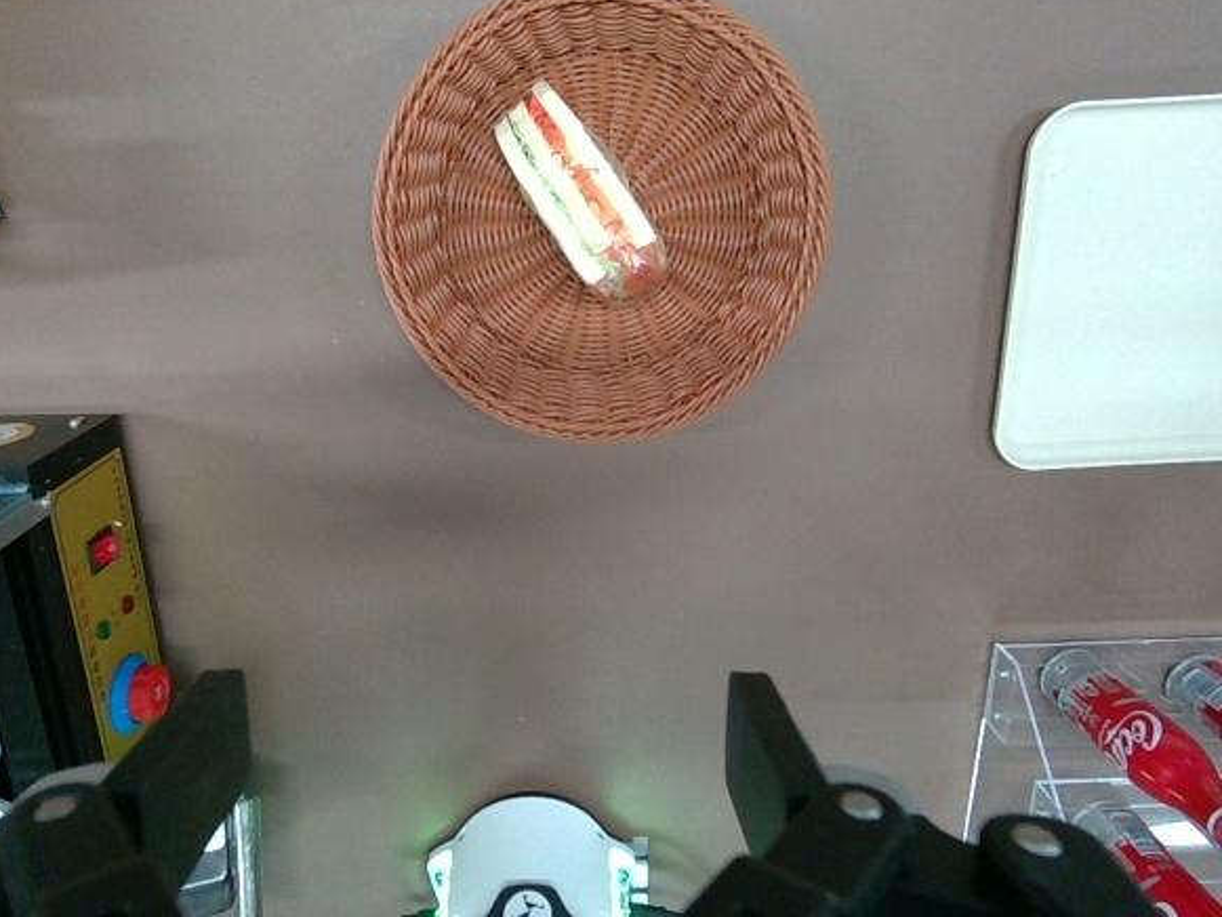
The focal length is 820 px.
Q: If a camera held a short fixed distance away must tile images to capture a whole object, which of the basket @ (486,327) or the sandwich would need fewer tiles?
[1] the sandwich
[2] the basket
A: 1
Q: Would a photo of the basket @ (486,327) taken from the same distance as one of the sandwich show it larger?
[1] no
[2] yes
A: 2
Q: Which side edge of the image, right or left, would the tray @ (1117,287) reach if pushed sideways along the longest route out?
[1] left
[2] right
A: 1
